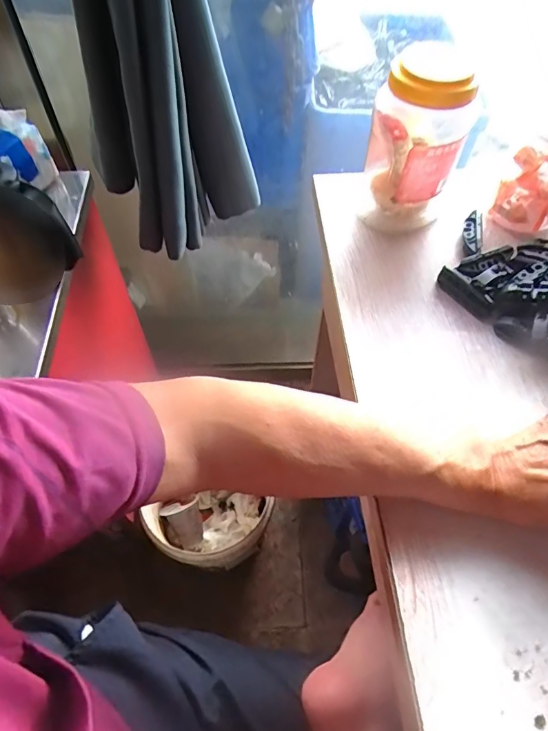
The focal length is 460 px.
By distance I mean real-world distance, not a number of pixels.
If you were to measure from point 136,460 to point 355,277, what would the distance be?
0.334 meters

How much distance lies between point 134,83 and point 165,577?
1.157m

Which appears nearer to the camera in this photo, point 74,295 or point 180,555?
point 180,555

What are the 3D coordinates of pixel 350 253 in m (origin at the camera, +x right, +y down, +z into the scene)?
(0.087, -0.128, 0.530)

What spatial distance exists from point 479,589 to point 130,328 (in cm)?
104.5

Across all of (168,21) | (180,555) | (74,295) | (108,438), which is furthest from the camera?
(74,295)

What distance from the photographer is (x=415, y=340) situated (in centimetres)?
46.4

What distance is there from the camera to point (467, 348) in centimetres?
46.0

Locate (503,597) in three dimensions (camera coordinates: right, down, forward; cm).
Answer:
(16.7, 16.9, 33.8)

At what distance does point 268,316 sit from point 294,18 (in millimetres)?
776

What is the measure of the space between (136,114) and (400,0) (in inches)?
43.94

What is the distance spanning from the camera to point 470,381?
434 mm

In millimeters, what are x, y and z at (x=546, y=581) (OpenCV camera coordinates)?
(202, 161, 344)

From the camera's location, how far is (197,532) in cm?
104.5

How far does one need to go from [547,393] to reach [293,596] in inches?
31.80

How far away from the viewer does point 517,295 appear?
45.7cm

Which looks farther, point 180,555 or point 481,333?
point 180,555

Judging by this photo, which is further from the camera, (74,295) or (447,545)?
(74,295)

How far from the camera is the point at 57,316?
59.4 cm

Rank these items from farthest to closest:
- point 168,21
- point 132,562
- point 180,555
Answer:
point 132,562 → point 180,555 → point 168,21

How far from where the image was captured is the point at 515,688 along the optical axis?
306mm

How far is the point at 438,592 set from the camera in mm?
339

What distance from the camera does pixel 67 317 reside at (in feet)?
3.626
